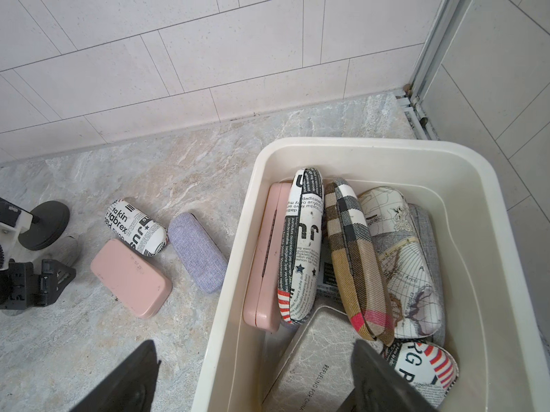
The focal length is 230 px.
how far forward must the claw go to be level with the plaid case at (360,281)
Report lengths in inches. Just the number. 3.7
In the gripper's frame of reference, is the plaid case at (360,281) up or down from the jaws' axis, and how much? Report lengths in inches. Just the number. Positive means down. 1.8
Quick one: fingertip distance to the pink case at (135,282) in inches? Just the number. 14.5
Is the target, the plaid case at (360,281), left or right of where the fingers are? right
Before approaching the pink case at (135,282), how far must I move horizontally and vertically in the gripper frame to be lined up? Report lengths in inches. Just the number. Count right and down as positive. [-7.9, 7.2]
